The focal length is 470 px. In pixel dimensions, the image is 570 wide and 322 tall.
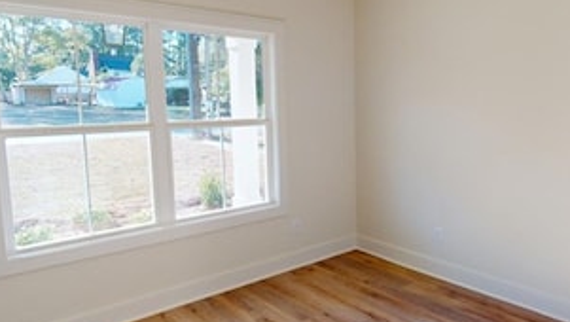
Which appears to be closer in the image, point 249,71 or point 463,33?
point 463,33

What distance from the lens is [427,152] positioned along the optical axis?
11.9ft

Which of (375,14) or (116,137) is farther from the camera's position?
(375,14)

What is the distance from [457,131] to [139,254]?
2365 millimetres

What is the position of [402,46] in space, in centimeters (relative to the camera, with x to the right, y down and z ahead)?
(99, -96, 374)

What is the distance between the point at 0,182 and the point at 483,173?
292 cm

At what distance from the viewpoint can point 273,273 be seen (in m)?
3.99

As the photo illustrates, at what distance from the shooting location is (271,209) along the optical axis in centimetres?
397

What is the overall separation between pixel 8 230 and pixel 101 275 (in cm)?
57

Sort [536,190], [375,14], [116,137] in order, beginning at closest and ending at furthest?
1. [536,190]
2. [116,137]
3. [375,14]

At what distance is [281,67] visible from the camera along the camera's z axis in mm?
3855

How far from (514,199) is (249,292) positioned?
206 cm

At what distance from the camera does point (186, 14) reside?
3.39 meters

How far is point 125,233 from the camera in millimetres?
3393

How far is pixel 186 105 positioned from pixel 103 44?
0.63 m

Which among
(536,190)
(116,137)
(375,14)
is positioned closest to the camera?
(536,190)

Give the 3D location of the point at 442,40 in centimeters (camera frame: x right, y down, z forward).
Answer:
(121, -93, 338)

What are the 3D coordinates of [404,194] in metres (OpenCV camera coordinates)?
(1.05, 0.29, 3.91)

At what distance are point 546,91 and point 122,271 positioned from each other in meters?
2.98

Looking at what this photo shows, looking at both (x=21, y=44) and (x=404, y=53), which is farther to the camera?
(x=404, y=53)

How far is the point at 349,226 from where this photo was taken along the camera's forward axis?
4440 millimetres

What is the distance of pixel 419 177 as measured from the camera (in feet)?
12.3

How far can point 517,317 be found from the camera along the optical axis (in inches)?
112
